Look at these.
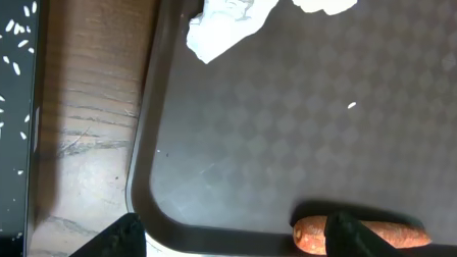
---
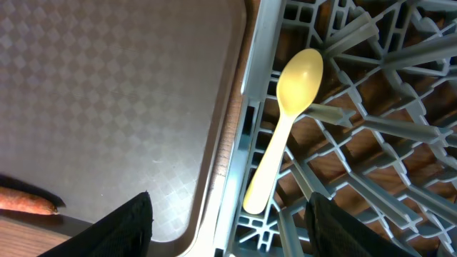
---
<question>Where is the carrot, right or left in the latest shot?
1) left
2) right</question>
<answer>1</answer>
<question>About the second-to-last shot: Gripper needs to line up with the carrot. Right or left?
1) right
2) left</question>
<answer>1</answer>
